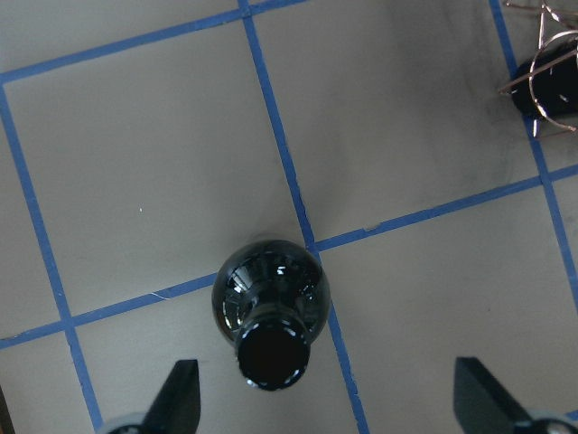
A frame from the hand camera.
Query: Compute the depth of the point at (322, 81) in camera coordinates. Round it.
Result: It's about 0.41 m away.
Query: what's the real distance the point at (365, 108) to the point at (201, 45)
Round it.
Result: Looks like 0.17 m.
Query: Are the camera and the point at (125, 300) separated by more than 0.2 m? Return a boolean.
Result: true
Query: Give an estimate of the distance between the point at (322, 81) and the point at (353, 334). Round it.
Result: roughly 0.25 m
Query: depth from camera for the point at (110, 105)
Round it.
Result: Its depth is about 0.40 m.
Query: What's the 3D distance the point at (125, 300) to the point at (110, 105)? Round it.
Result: I get 0.19 m.
